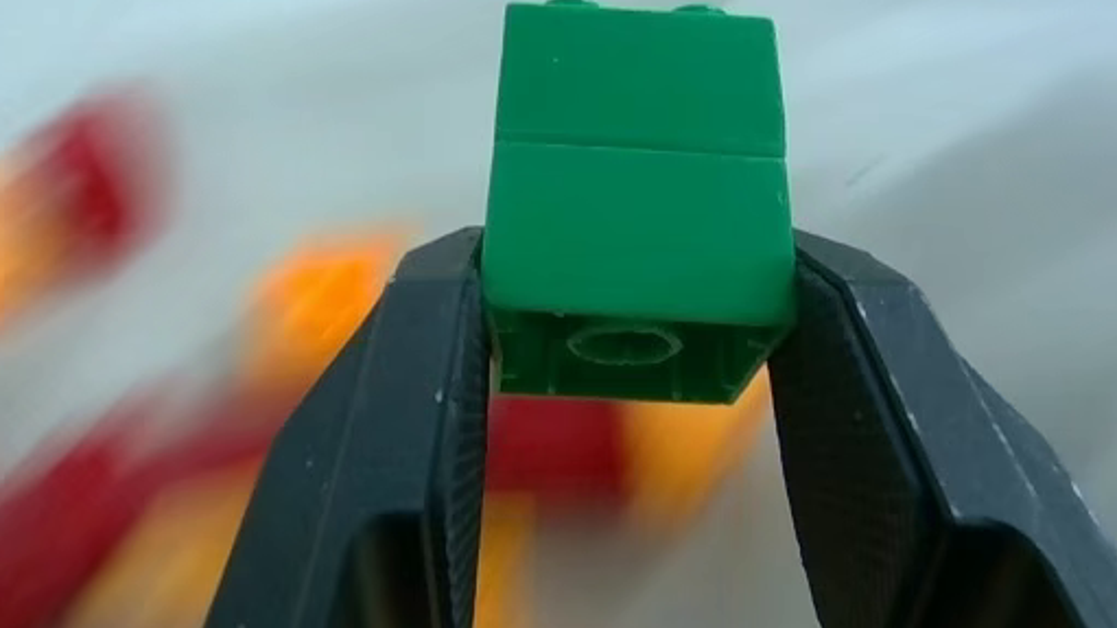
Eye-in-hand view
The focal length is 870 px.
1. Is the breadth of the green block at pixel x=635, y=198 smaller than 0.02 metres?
no
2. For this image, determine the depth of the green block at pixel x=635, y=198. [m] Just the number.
0.094
